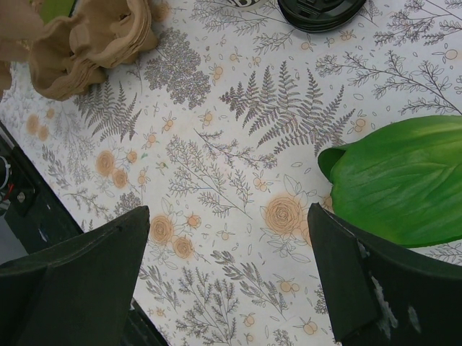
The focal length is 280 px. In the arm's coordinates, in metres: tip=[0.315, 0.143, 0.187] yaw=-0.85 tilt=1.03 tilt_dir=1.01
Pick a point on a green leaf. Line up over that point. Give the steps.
Green leaf: pixel (397, 178)
Going straight down, the gripper lands at: (300, 207)
Gap right in the image ~ 0.086 m
Gap up in the image ~ 0.023 m
Image right, in the arm's axes = (cos(yaw), sin(yaw)) = (cos(-0.85), sin(-0.85)) = (0.660, -0.751)
Image up, in the arm's axes = (-sin(yaw), cos(yaw)) = (0.751, 0.660)
Move = gap right * image right + gap up * image up = 0.086 * (0.660, -0.751) + 0.023 * (0.751, 0.660) = (0.074, -0.049) m
Target = tip + move = (0.315, 0.143) + (0.074, -0.049) = (0.389, 0.094) m
Length of the move = sqrt(0.074**2 + (-0.049)**2) = 0.089 m
Already lined up (within 0.02 m)? 0.089 >= 0.02, so no
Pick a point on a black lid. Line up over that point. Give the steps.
Black lid: pixel (312, 16)
Going straight down, the gripper lands at: (300, 207)
Gap right in the image ~ 0.022 m
Gap up in the image ~ 0.193 m
Image right, in the arm's axes = (cos(yaw), sin(yaw)) = (cos(-0.85), sin(-0.85)) = (0.660, -0.751)
Image up, in the arm's axes = (-sin(yaw), cos(yaw)) = (0.751, 0.660)
Move = gap right * image right + gap up * image up = 0.022 * (0.660, -0.751) + 0.193 * (0.751, 0.660) = (0.159, 0.111) m
Target = tip + move = (0.315, 0.143) + (0.159, 0.111) = (0.474, 0.254) m
Length of the move = sqrt(0.159**2 + 0.111**2) = 0.194 m
Already lined up (within 0.02 m)? 0.194 >= 0.02, so no
